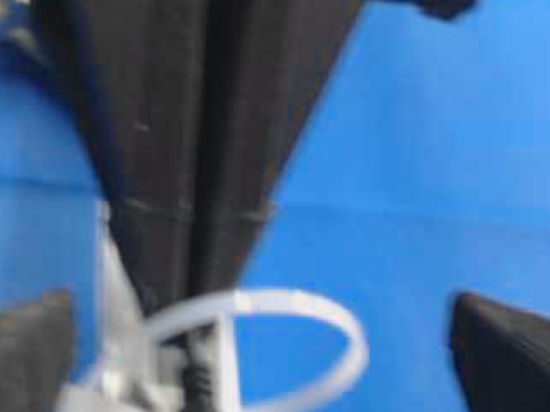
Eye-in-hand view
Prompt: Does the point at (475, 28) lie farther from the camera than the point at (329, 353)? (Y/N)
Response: Y

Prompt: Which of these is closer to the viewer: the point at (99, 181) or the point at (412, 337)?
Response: The point at (99, 181)

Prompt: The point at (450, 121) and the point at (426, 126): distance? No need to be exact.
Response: ~1 cm

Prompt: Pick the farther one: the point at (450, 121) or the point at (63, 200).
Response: The point at (450, 121)

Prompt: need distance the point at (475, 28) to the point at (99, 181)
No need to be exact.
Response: ~24 cm

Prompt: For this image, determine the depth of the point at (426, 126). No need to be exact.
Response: ~36 cm

